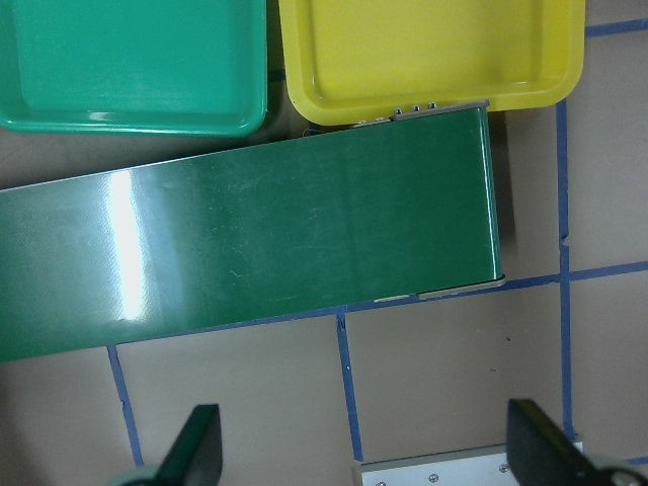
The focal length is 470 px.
1. Guess how far the point at (623, 450) is from the lens. (Unit: meters) Return JSON.
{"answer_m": 0.539}
2. Could you work out the distance between the point at (623, 450) and the point at (389, 21)? (Unit: meters) Return JSON.
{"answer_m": 0.536}
3. How far off is the point at (55, 31) from the point at (461, 25)? (Unit: meters) Return JSON.
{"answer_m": 0.370}
4. camera to the point at (591, 211) distance pls
(Unit: meters) Return JSON.
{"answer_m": 0.474}
5. Distance of the point at (604, 147) from the lens? (Unit: meters) Return JSON.
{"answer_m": 0.460}
